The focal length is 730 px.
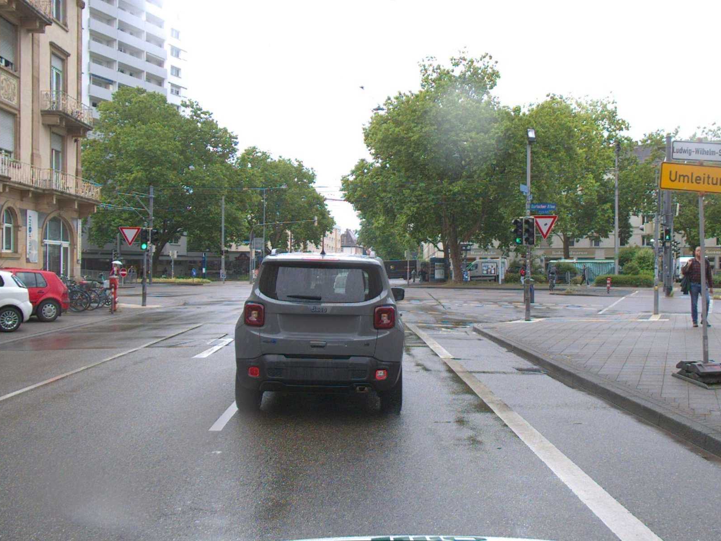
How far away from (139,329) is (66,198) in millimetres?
17209

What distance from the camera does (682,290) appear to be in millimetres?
17544

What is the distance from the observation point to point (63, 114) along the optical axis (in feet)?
112

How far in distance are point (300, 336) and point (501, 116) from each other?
5896 centimetres

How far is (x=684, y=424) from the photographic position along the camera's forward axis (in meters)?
7.02

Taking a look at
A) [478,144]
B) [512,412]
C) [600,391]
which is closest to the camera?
[512,412]

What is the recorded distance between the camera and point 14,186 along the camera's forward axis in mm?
30246

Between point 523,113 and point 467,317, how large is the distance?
164ft

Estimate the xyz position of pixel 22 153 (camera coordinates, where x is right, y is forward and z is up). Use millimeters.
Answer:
(-14646, 32200, 4862)

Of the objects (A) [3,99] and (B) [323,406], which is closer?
(B) [323,406]

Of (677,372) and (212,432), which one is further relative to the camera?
(677,372)

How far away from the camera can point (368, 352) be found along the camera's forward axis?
7.02m

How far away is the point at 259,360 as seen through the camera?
7075 mm

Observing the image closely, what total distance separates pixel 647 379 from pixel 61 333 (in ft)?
48.0

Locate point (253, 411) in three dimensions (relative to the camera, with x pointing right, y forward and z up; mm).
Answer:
(-1045, 7183, -1314)

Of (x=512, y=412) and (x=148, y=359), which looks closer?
(x=512, y=412)

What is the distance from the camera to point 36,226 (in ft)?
110

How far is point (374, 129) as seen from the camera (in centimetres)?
6933

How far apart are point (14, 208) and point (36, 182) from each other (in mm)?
1792

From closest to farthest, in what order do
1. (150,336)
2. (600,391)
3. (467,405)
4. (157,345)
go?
(467,405)
(600,391)
(157,345)
(150,336)

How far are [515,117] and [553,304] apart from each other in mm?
35364

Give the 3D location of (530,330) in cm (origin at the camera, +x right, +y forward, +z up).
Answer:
(405, 1722, -137)

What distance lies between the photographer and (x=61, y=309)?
21.6m
